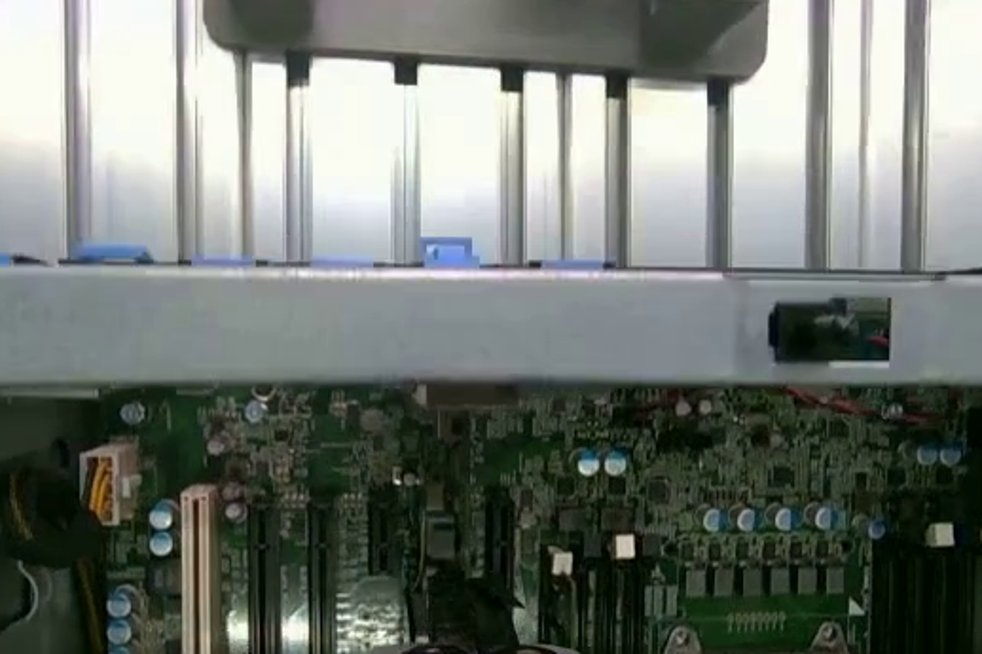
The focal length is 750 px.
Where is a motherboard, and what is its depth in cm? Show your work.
Pixel: (626, 527)
Edges: (106, 555), (958, 509)
Size in pixels = sqrt((958 - 106)^2 + (555 - 509)^2) = 853 px
Physical size: about 30.3 cm
Distance from the camera = focal length * physical size / size in pixels = 750 * 30.3 / 853 = 26.6 cm
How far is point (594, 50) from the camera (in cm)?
27.6
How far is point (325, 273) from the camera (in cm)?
10.8
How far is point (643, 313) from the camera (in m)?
0.111
